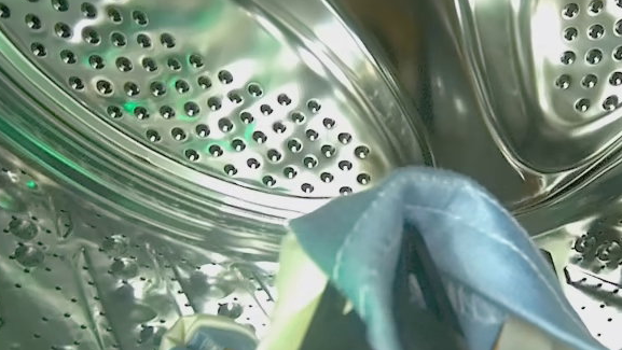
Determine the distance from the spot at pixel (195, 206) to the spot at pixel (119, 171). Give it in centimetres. Just about 4.6 cm.
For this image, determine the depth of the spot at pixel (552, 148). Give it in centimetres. Estimated at 28.6 cm.
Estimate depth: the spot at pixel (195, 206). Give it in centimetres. Close to 33.1 cm.
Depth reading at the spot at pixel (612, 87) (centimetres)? The spot at pixel (612, 87) sits about 26.2 cm away.
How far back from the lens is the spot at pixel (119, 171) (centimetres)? Looks like 32.4 cm.
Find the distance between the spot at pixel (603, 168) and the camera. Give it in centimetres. The depth is 28.2 cm.
